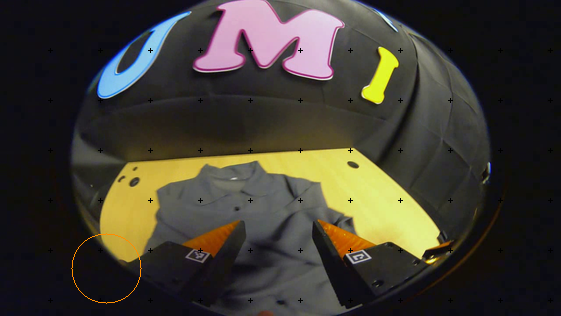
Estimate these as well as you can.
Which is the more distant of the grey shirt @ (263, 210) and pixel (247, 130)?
pixel (247, 130)
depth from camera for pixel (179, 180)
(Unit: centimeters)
33.3
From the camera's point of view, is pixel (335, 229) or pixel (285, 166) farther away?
pixel (285, 166)
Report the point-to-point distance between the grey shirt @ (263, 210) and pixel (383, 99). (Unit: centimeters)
59.5
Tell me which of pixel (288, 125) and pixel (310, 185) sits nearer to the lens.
pixel (310, 185)
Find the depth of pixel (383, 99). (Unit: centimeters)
38.2
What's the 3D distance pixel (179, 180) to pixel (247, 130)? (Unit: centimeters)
27.1
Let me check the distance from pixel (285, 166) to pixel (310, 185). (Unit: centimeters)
12.3
